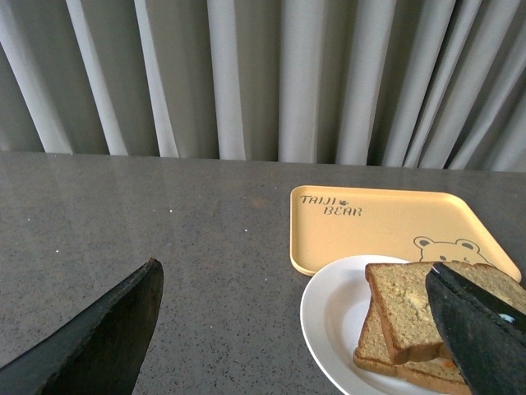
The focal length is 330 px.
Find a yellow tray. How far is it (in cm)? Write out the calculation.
Pixel: (337, 222)
Edge pixels: (290, 230), (490, 235)
Size in pixels = √((490 - 290)² + (235 - 230)²) = 200 px
Actual size ≈ 30.2 cm
Depth = focal length · actual size / size in pixels = 330 · 30.2 / 200 = 49.8 cm
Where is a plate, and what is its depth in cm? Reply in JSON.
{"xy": [337, 295], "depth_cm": 38.4}
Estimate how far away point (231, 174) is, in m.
0.683
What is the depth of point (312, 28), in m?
0.542
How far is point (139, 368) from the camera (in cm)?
8.6
